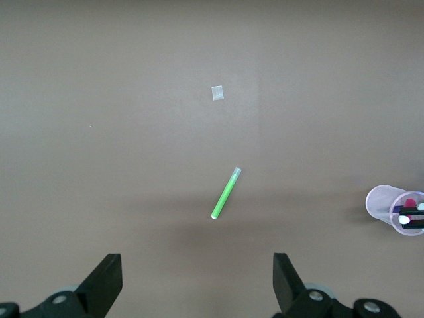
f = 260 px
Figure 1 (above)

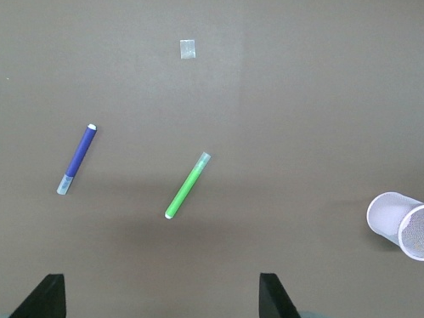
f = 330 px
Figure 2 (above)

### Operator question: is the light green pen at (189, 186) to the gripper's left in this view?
no

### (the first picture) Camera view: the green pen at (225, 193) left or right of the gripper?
Right for the green pen at (225, 193).

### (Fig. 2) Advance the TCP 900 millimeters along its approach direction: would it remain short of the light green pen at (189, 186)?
no

